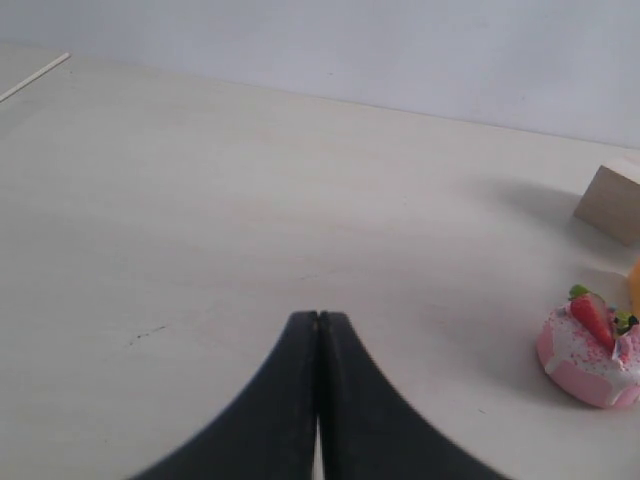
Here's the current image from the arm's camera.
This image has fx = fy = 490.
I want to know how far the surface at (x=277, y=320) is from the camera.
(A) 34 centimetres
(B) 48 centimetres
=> A
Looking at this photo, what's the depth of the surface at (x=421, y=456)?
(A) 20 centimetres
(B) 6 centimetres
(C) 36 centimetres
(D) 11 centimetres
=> B
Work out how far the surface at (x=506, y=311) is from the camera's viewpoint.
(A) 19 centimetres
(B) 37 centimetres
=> B
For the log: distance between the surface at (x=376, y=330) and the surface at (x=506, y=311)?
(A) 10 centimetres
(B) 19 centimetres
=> A
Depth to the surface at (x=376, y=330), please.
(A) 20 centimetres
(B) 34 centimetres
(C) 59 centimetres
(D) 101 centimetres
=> B
